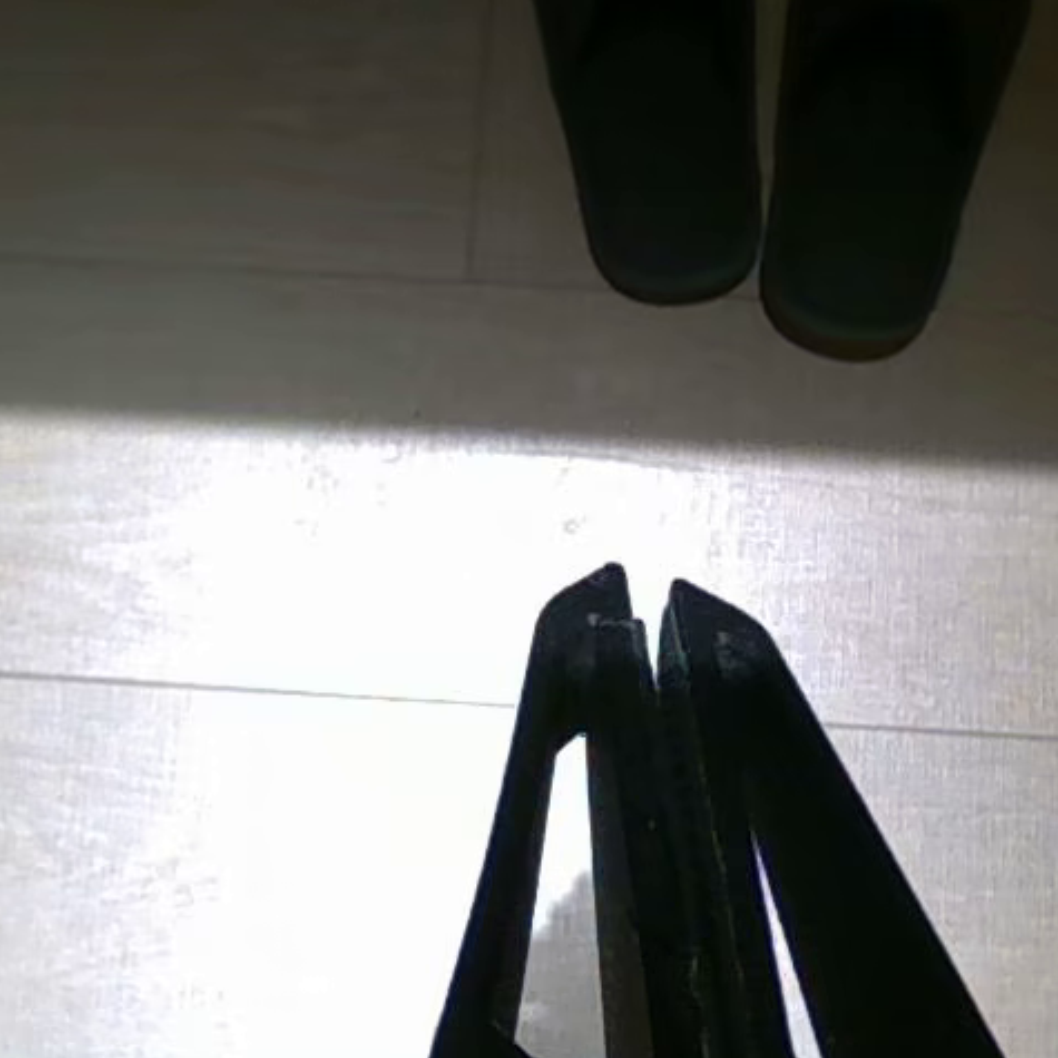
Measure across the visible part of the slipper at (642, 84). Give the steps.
Physical size ≈ 9.4 cm
Endpoints: (551, 87), (753, 81)
Size in the image = sqrt((753 - 551)^2 + (87 - 81)^2) = 202 px
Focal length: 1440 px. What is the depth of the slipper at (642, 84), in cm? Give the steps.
Distance from the camera = focal length * physical size / size in the image = 1440 * 9.4 / 202 = 67.0 cm
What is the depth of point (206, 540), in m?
0.638
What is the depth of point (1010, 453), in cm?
64.8
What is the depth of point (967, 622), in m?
0.633
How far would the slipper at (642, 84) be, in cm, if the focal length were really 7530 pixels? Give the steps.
Distance from the camera = focal length * physical size / size in the image = 7530 * 9.4 / 202 = 350.4 cm
